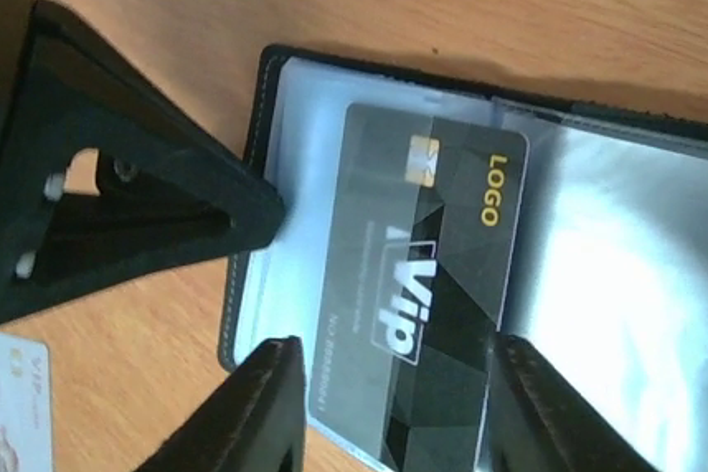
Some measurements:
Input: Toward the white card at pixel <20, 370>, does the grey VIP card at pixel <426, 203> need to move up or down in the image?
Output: Down.
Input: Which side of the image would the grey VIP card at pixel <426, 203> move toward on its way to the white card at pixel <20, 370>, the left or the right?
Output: Left.
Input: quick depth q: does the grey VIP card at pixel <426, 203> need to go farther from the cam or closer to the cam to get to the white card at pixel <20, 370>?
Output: Farther.
